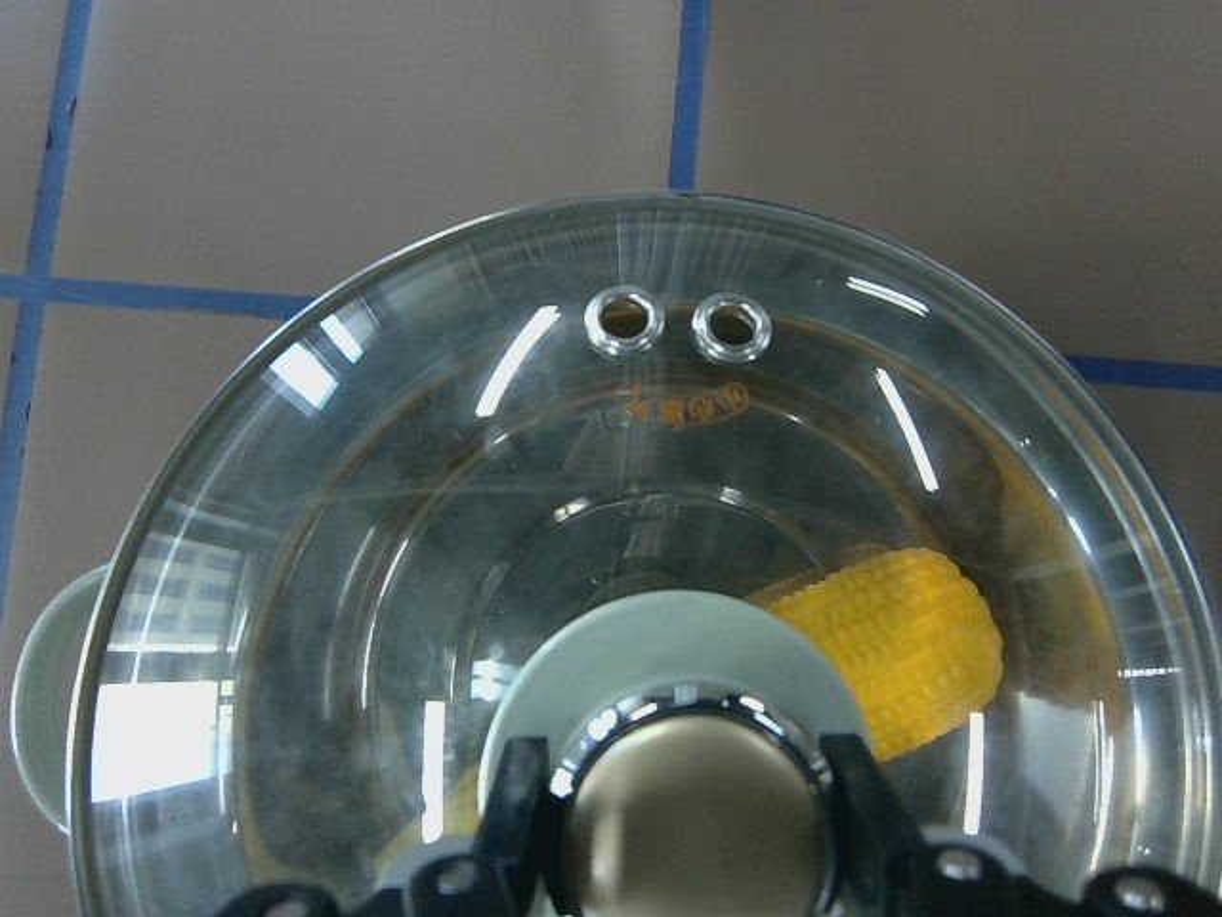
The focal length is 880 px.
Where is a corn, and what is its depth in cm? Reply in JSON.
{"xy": [905, 629], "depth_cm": 22.0}
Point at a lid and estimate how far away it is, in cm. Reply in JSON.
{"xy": [566, 409], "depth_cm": 23.6}
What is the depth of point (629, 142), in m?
0.341
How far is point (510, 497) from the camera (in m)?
0.246
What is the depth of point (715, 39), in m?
0.345
